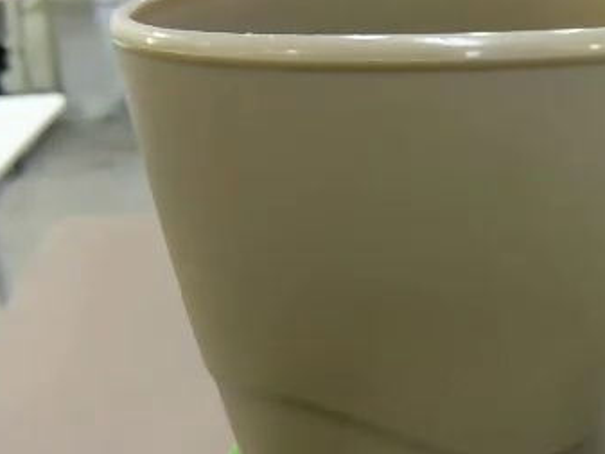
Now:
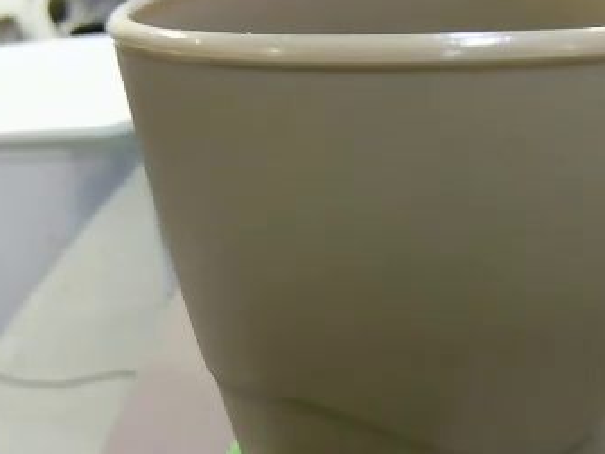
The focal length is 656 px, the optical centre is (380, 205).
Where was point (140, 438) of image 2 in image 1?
out of view
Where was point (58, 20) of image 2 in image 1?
out of view
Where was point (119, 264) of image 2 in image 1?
out of view
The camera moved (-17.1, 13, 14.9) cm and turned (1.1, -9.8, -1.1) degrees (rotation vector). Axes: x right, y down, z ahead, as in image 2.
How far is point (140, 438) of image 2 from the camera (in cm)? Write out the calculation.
In image 1: out of view, so can't triangulate
Estimated depth ≈ 30.1 cm
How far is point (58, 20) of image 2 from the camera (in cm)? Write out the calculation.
In image 1: out of view, so can't triangulate
Estimated depth ≈ 287.3 cm
